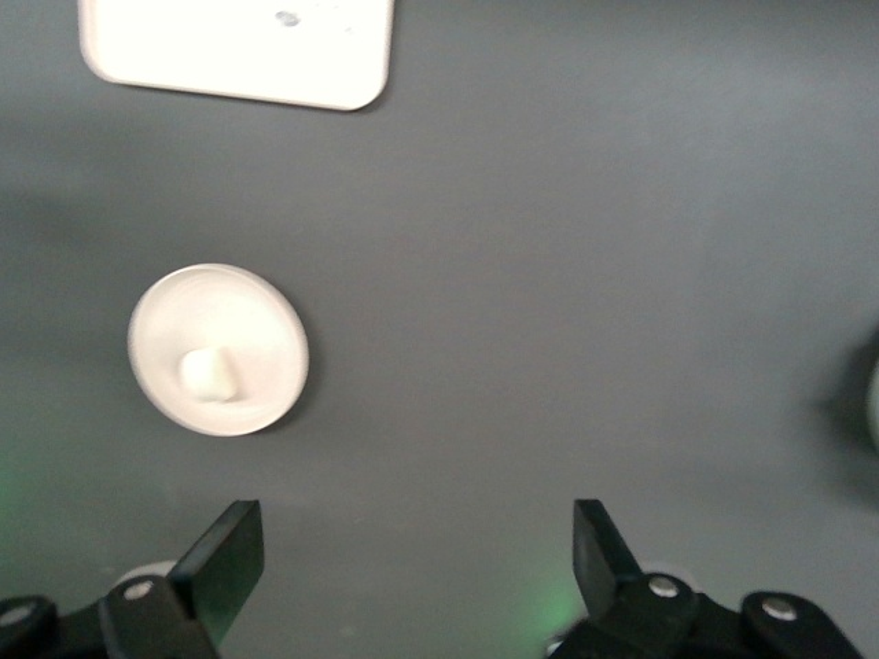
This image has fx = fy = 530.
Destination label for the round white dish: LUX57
> Give me the width of the plate at <269, 330>, please.
Approx. 8.1 inches.
> How much jaw opening does the item at <206, 372> require?
Approx. 2.1 inches.
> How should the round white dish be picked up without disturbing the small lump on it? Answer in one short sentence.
Grip it gently by the rim and keep it level so the lump doesn't slide.
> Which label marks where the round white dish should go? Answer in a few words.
Label LUX57
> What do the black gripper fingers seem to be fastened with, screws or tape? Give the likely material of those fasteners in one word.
Metal
> What is the distance between the camera and the item at <206, 372>?
Approx. 23.0 inches.
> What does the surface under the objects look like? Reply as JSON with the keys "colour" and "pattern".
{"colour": "grey", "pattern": "plain"}
> Please tell me the depth of the tray at <235, 50> as seen from the camera.
Approx. 21.0 inches.
